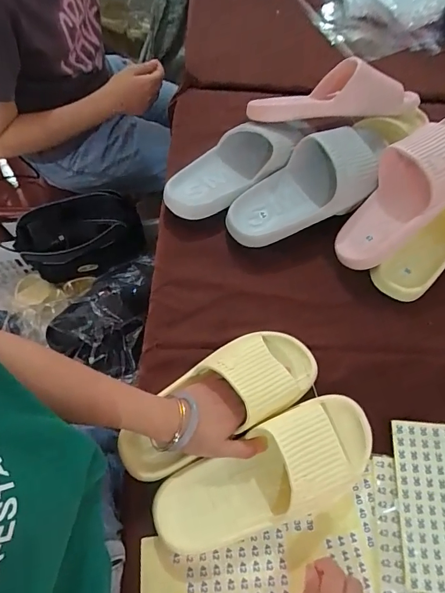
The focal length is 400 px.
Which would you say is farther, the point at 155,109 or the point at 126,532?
the point at 155,109

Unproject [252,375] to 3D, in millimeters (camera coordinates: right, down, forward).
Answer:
(35, 91, 464)

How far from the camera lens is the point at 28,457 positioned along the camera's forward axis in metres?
0.257

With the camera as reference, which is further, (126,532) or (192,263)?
(192,263)

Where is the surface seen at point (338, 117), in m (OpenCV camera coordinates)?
(0.185, -0.284, 0.638)

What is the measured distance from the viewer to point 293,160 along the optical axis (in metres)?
0.604

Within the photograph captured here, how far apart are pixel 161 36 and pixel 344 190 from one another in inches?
40.36

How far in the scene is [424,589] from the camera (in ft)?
1.376

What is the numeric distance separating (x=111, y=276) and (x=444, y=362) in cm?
63.3

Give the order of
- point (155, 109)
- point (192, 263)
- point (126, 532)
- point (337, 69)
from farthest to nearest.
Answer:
point (155, 109) → point (337, 69) → point (192, 263) → point (126, 532)

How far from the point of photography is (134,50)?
134.6 centimetres

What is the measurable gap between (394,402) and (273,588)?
0.253m

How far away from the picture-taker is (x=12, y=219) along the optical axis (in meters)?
1.049

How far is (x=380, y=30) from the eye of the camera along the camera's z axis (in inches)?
36.70

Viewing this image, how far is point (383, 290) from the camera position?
0.573 m

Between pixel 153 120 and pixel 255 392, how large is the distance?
0.848m

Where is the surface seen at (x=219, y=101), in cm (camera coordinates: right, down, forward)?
(-0.5, -35.9, 73.8)

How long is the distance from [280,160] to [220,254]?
0.171m

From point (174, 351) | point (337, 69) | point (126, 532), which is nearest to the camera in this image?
point (126, 532)

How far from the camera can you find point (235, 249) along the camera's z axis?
589mm

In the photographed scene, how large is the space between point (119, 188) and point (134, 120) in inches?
6.59

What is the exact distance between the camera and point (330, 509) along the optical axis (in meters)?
0.453

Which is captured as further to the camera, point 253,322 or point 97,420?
point 253,322
